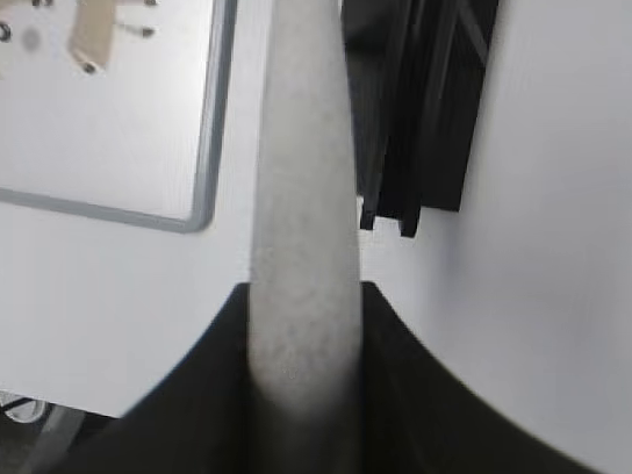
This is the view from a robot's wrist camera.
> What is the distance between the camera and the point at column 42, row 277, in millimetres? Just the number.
352
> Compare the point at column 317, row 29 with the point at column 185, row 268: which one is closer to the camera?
point at column 317, row 29
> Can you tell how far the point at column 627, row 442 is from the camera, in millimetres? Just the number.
329
